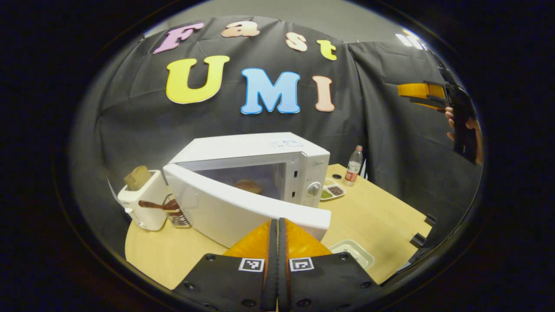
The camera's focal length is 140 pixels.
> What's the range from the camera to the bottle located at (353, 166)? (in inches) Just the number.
23.7
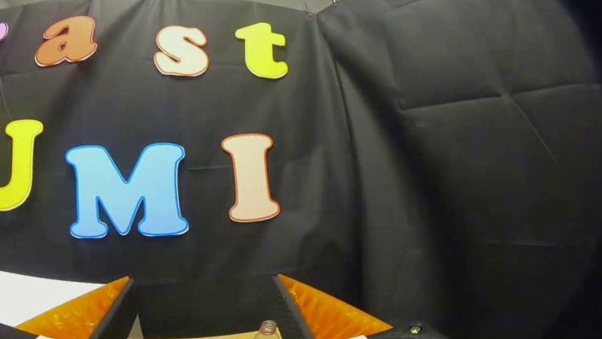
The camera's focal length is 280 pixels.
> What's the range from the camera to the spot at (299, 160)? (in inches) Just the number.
36.2
